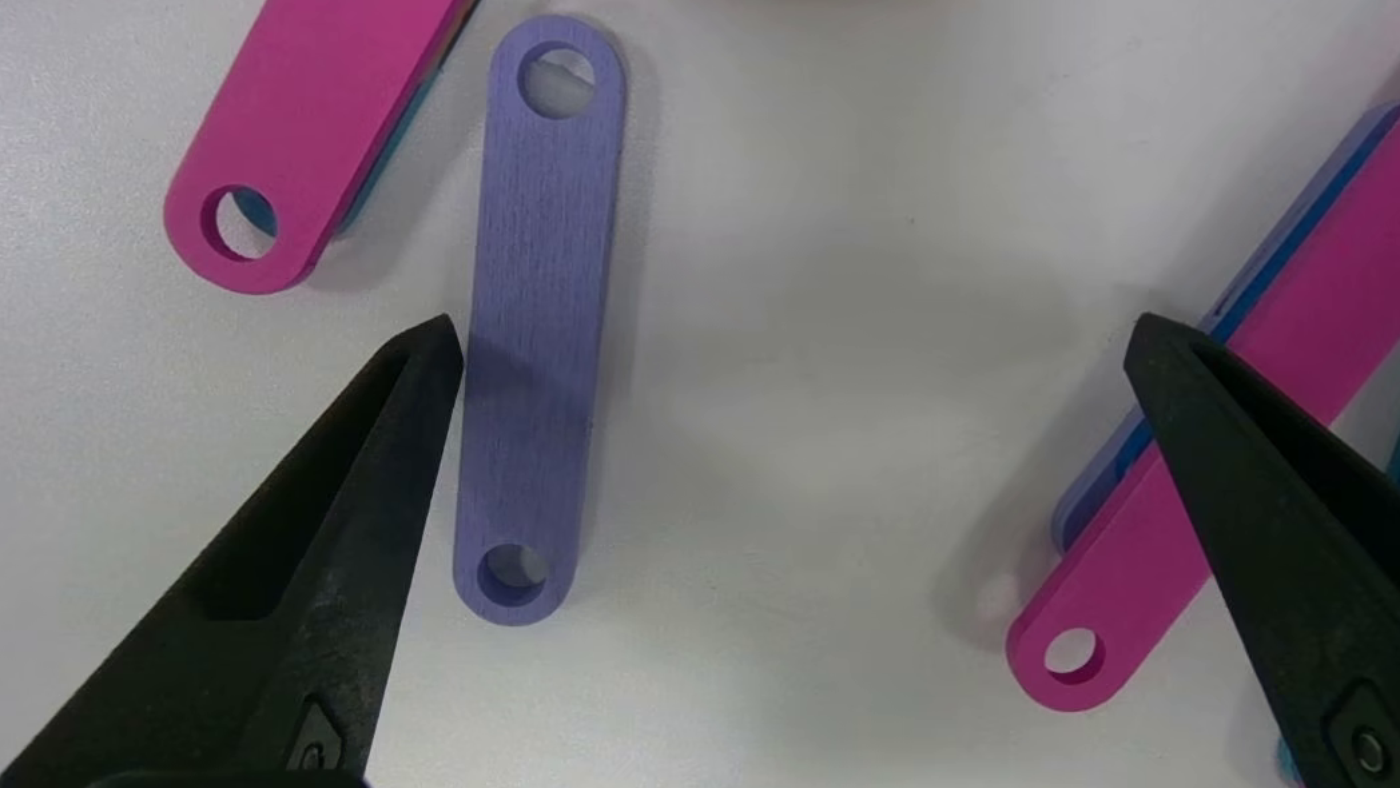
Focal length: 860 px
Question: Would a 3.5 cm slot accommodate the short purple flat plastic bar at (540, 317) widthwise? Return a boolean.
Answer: True

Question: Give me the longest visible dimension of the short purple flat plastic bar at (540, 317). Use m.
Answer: 0.088 m.

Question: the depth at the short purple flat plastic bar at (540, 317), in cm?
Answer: 12.2 cm.

